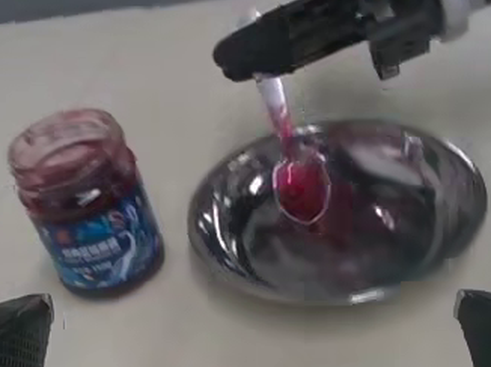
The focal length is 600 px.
Input: Not the length, the width: how wide is the jam jar?
Output: Around 2.1 in.
Input: Find the depth of the jam jar.
Output: Around 10.1 in.
